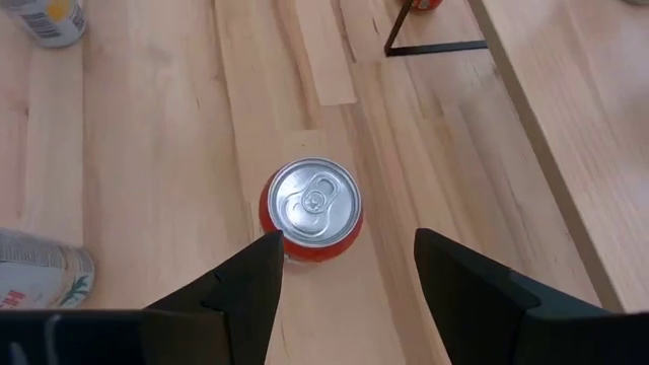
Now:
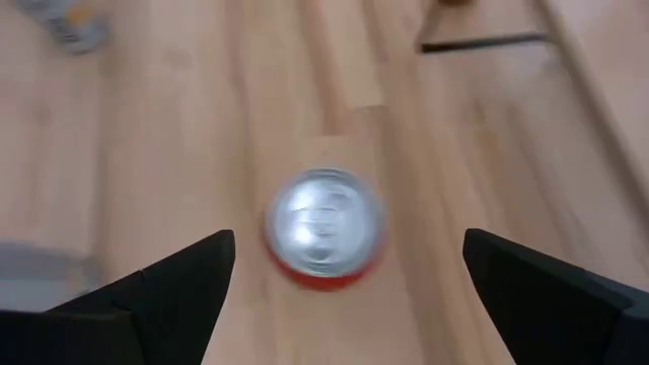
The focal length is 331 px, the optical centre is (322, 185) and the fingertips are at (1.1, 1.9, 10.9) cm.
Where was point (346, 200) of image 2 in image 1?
[332, 184]
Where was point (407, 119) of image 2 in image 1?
[376, 115]
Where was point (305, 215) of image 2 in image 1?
[298, 198]
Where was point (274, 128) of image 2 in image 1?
[256, 122]
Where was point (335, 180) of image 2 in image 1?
[321, 168]
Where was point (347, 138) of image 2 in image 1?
[323, 131]
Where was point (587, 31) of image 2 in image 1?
[518, 46]
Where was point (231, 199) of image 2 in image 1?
[217, 188]
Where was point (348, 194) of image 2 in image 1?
[333, 179]
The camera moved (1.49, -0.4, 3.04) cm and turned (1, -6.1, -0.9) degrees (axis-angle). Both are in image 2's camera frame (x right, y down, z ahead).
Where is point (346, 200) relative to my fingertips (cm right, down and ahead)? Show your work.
Match in image 1: (332, 184)
Lens distortion: small
With the camera's turn undone = (332, 184) rotated by (-1, 6.1, 0.9) degrees = (367, 190)
Parallax in x = 367 - 346 = 21 px
Pixels from centre = 367 - 322 = 45 px
Depth = (focal length · move right - pixels from centre · move ahead) / parallax = (331 · 1.49 - 45 · 3.04) / 21 = (493.19 - 136.8) / 21 = 356.39 / 21 = 17.0 cm
Right of the camera = (x - centre x) · depth / focal length = (346 - 322) · 17.0 / 331 = 1.2 cm
Down from the camera = (y - centre y) · depth / focal length = (200 - 185) · 17.0 / 331 = 0.8 cm
From the fingertips = (right, down, depth) - fingertips = (1.2, 0.8, 17.0) - (1.1, 1.9, 10.9) = (0.1, -1.1, 6.1) cm
Would the fingertips close on that exact spot? no
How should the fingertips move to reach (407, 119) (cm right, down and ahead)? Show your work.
Match in image 1: (376, 115)
Lens distortion: small
With the camera's turn undone = (376, 115) rotated by (-1, 6.1, 0.9) degrees = (414, 121)
Parallax in x = 414 - 407 = 7 px, too small to triangulate
Depth ≈ 32.0 cm
Right of the camera = (x - centre x) · depth / focal length = (407 - 322) · 32.0 / 331 = 8.2 cm
Down from the camera = (y - centre y) · depth / focal length = (119 - 185) · 32.0 / 331 = -6.4 cm
From the fingertips = (right, down, depth) - fingertips = (8.2, -6.4, 32.0) - (1.1, 1.9, 10.9) = (7.1, -8.3, 21.1) cm
Would the fingertips close on that exact spot? no
